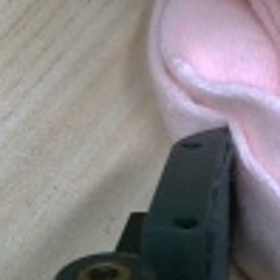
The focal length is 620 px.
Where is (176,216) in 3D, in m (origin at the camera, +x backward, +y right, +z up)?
(-0.072, 0.004, -0.009)

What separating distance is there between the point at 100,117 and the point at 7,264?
0.096 feet

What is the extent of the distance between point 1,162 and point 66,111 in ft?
0.045

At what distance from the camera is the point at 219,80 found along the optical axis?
96mm

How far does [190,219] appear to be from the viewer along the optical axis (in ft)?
0.235

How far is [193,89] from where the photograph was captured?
0.095 meters

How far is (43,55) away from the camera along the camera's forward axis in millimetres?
114

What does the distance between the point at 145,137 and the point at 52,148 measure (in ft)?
0.052

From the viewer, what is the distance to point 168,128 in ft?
0.369

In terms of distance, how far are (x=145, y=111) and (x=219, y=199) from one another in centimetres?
3.6

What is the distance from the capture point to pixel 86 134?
112 millimetres

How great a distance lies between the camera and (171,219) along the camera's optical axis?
0.071m

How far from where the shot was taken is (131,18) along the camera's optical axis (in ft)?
0.384

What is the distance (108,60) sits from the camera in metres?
0.115

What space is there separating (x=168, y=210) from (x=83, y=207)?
0.124 ft

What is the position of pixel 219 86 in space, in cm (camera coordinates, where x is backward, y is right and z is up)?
(-9.3, 1.2, 0.8)

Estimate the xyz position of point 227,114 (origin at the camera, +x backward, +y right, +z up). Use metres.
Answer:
(-0.093, 0.013, 0.004)

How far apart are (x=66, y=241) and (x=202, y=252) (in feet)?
0.142
